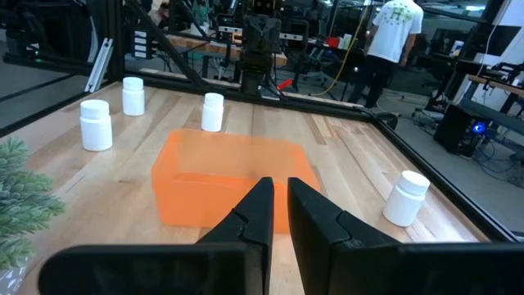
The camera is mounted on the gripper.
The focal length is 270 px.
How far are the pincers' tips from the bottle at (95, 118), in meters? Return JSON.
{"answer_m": 0.372}
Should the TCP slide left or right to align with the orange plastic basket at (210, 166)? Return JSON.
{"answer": "left"}
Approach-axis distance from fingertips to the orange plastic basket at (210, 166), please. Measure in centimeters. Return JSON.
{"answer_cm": 26.6}
